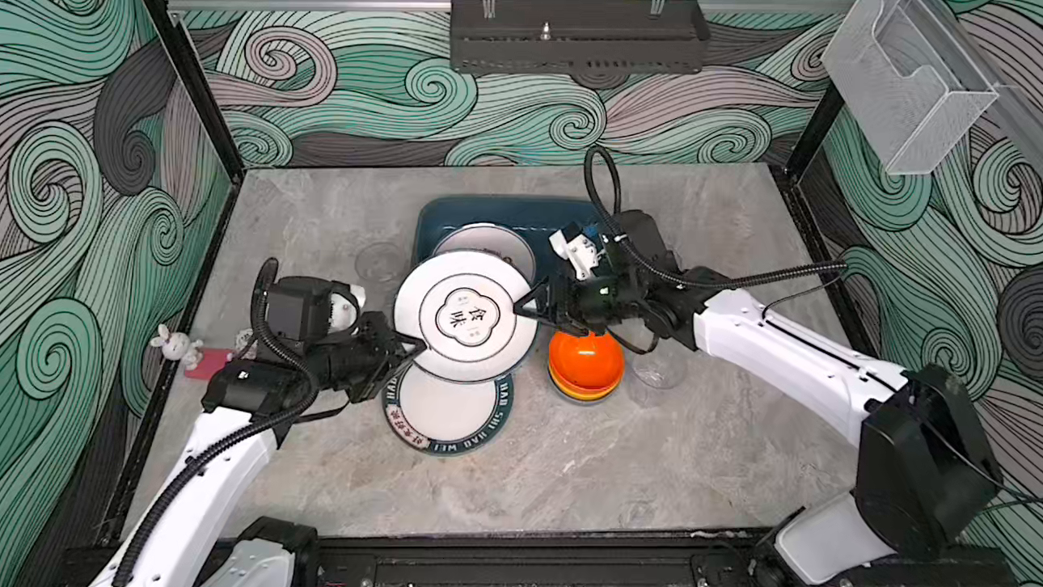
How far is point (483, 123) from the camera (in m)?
1.21
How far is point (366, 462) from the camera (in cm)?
85.6
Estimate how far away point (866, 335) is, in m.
1.05
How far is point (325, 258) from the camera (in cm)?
109.8
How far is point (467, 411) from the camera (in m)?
0.89
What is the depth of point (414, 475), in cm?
84.7
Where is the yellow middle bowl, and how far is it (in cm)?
(578, 395), 86.2 cm
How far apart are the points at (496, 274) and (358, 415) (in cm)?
30.8
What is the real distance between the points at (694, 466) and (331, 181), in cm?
85.8
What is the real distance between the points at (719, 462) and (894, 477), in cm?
45.6
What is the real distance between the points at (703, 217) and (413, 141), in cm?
61.3
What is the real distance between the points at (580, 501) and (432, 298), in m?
0.35
